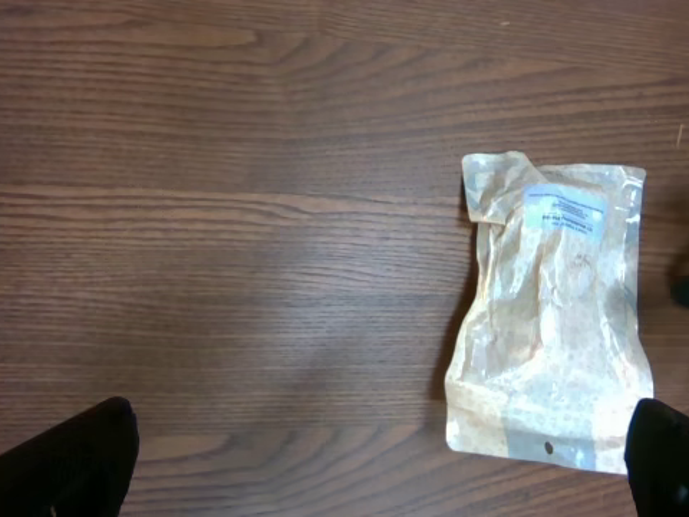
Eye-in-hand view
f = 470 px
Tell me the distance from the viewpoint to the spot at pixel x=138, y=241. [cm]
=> 31.9 cm
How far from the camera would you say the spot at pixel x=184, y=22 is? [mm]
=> 340 mm
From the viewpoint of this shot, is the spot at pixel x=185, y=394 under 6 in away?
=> no
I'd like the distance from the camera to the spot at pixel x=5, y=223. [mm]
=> 310 mm
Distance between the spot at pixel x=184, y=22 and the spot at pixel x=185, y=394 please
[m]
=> 0.260 m
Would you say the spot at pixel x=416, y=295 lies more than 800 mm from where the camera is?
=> no
